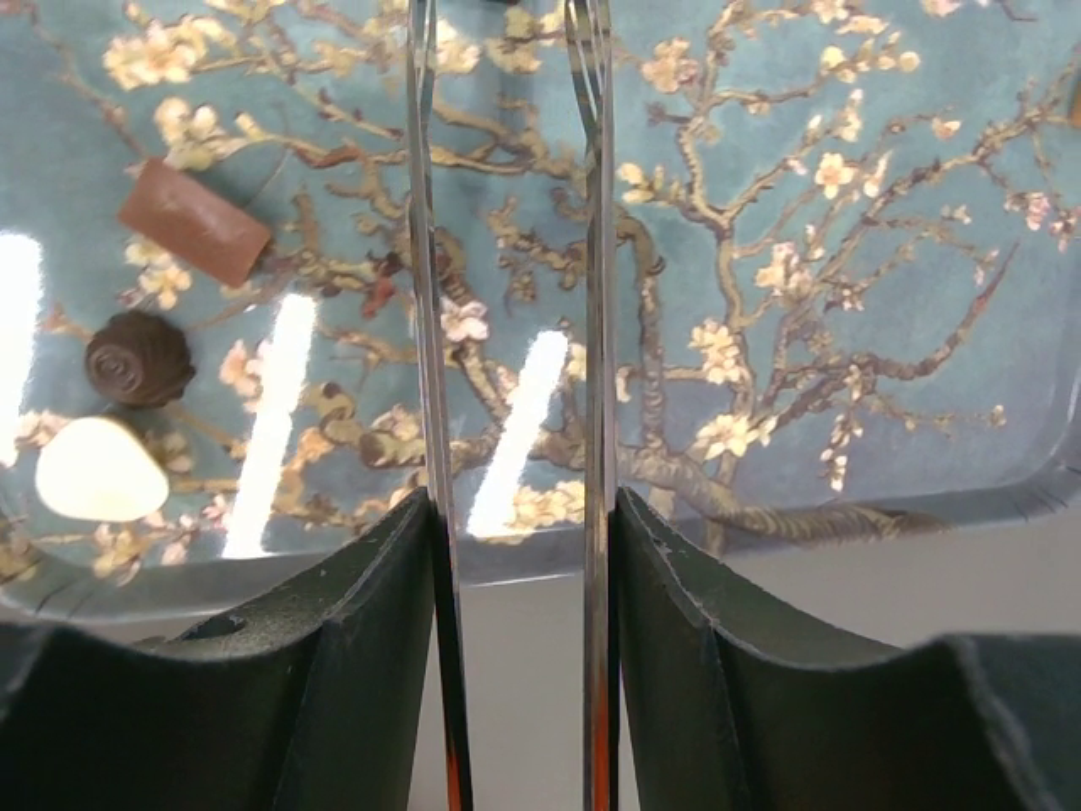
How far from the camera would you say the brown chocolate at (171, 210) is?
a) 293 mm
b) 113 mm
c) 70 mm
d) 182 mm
d
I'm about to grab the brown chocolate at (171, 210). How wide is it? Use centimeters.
2.0 cm
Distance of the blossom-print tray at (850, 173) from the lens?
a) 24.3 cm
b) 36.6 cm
a
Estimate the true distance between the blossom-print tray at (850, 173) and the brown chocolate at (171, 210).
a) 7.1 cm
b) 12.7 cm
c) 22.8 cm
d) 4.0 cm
c
